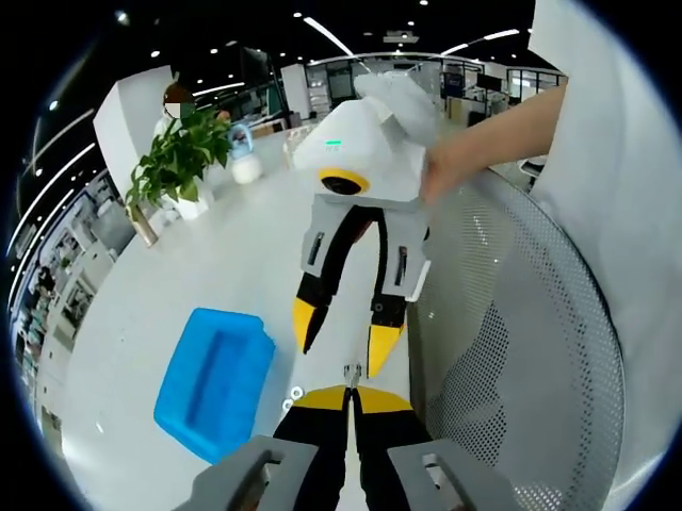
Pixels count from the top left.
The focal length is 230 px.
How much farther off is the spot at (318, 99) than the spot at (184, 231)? The spot at (318, 99) sits 150.9 inches further back.
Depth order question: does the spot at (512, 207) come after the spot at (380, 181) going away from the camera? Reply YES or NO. YES
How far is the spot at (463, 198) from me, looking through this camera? It's roughly 9.6 inches from the lens.
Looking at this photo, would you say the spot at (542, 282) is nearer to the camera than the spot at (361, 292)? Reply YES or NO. YES
